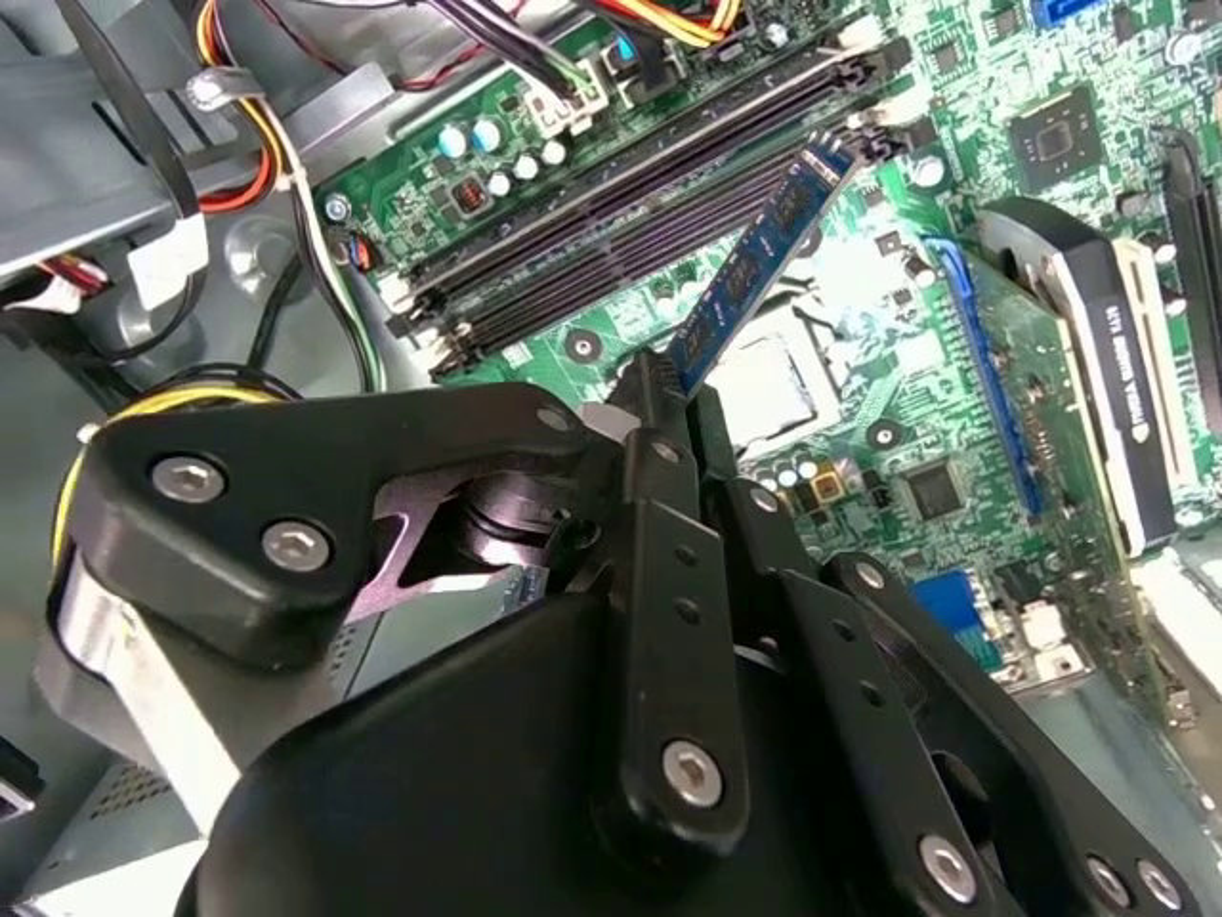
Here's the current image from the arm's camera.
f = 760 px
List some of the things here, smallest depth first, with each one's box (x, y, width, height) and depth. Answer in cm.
yellow black cable: [52, 384, 232, 183]; 20.4 cm
green motherboard: [319, 0, 903, 718]; 25.5 cm

